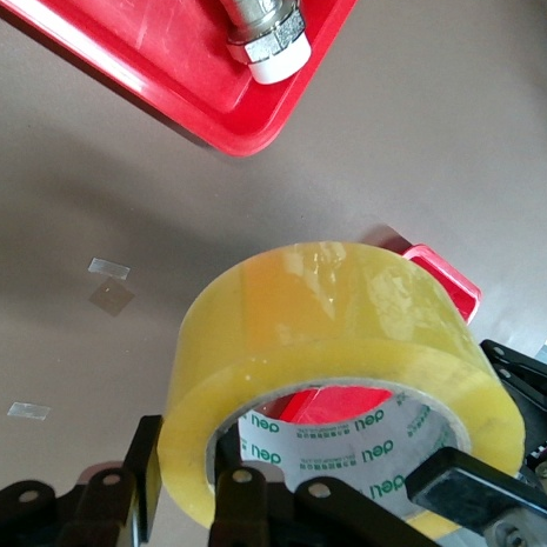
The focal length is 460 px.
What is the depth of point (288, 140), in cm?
37.0
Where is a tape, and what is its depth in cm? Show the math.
Pixel: (312, 314)
Endpoints: (172, 378), (508, 397)
Span in pixels = √((508 − 172)² + (397 − 378)²) = 337 px
Real span ≈ 8.9 cm
Depth = focal length × real span / span in pixels = 460 × 8.9 / 337 = 12.1 cm
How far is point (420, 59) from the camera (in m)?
0.408
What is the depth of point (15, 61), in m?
0.245
